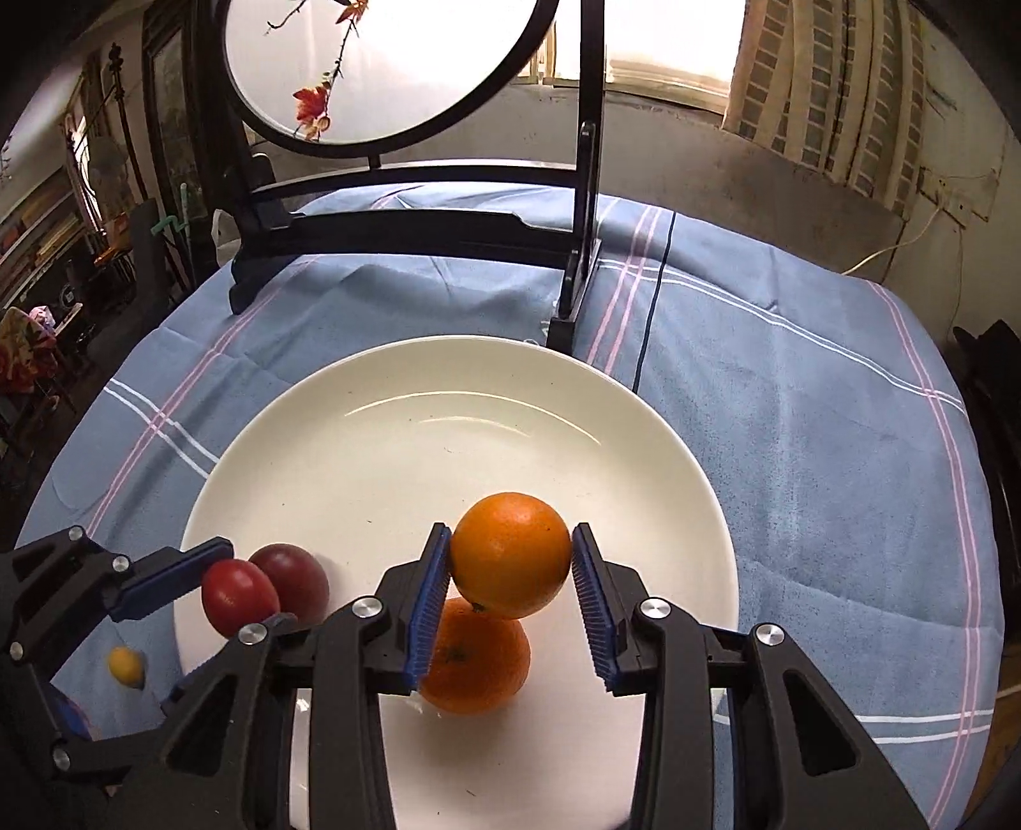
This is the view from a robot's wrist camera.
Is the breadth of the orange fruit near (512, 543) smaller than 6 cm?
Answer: Yes
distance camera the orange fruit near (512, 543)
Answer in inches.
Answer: 4.2
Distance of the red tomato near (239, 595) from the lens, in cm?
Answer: 10.1
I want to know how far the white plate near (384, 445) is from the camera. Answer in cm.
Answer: 20.7
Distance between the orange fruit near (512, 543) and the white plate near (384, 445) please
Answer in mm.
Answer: 124
